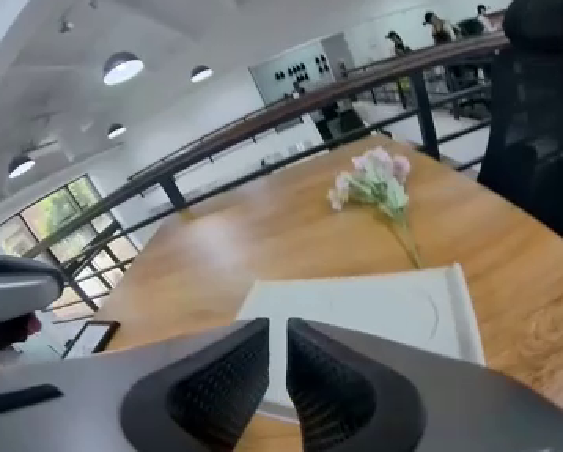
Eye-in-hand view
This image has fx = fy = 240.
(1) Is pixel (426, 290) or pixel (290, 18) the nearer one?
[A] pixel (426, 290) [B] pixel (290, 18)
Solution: [A] pixel (426, 290)
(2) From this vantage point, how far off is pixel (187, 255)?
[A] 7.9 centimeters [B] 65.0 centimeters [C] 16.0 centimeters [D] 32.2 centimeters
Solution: [B] 65.0 centimeters
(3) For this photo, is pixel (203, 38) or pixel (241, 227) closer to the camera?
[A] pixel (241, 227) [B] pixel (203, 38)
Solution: [A] pixel (241, 227)
